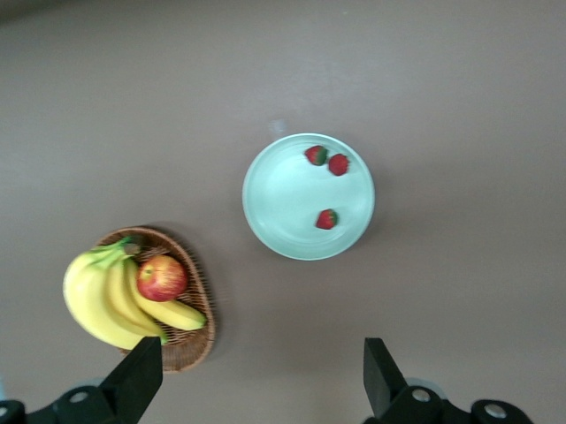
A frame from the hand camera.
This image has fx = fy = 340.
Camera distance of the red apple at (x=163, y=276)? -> Approximately 53.6 cm.
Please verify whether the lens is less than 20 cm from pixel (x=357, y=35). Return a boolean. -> false
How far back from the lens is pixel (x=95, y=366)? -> About 67.6 cm.
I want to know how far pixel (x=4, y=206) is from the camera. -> Roughly 61.2 cm.
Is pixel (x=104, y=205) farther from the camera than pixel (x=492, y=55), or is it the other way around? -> Pixel (x=104, y=205), it's more distant.
